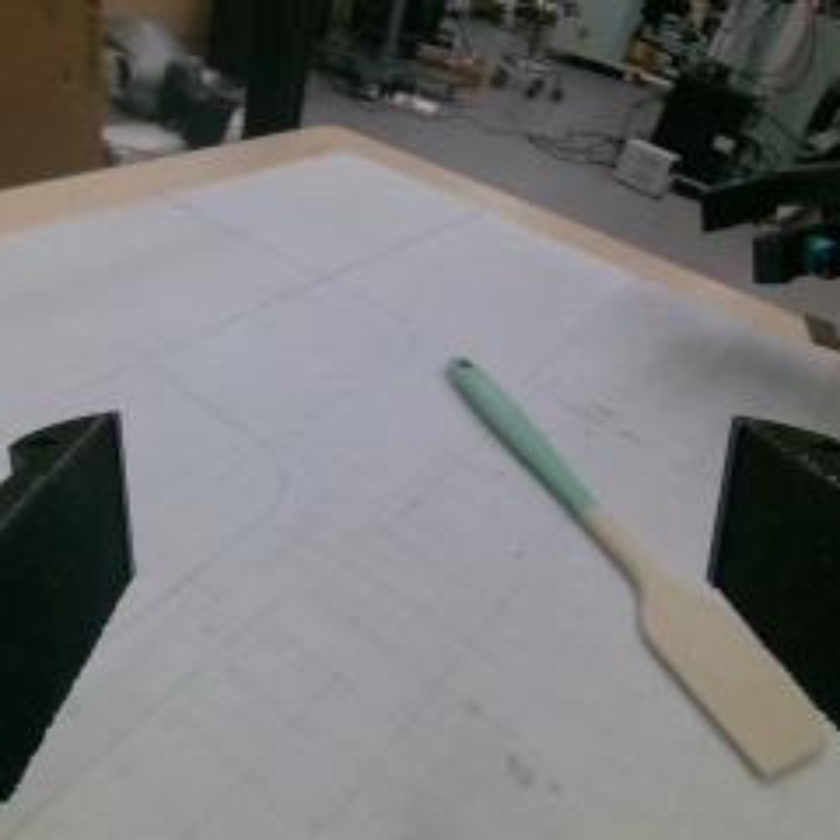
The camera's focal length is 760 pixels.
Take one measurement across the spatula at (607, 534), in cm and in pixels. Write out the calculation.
Real size ≈ 20.9 cm
Edges: (455, 360), (803, 758)
Size in the image = √((803 - 455)² + (758 - 360)²) = 529 px
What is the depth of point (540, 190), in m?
2.60
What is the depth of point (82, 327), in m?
0.35
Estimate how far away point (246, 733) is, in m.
0.20
